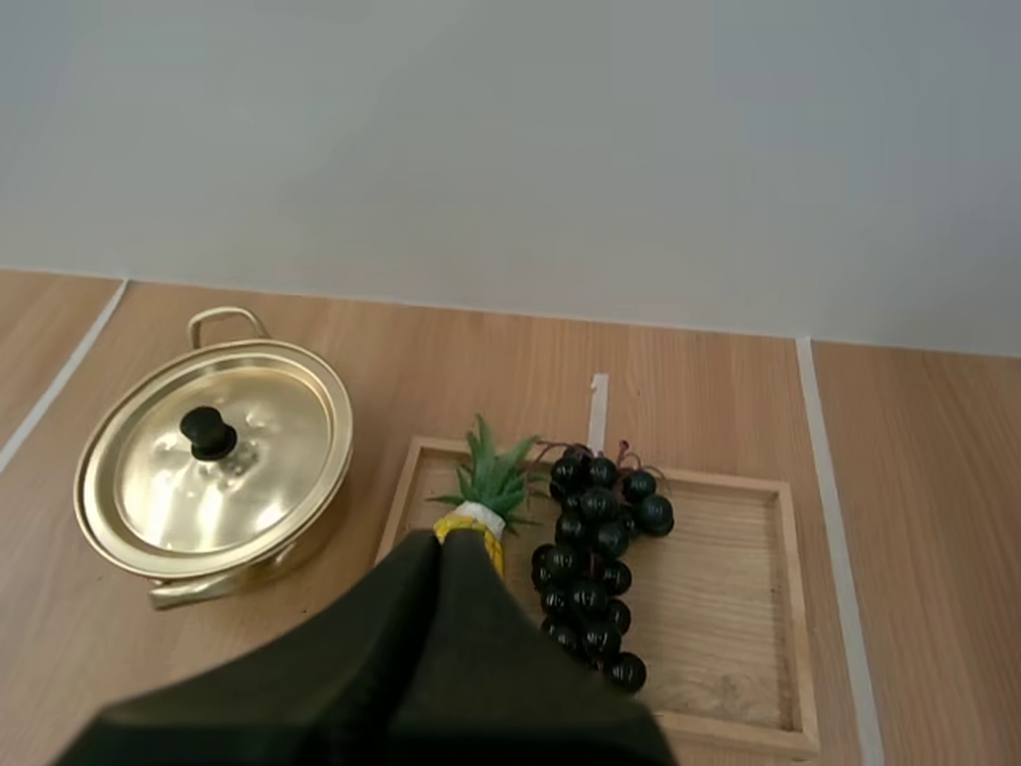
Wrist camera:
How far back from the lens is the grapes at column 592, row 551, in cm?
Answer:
35.8
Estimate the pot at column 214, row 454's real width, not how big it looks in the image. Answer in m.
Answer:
0.164
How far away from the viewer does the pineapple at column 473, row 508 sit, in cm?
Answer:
37.0
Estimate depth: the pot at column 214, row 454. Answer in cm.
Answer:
37.0
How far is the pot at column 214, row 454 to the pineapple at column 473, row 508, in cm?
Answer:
15.8
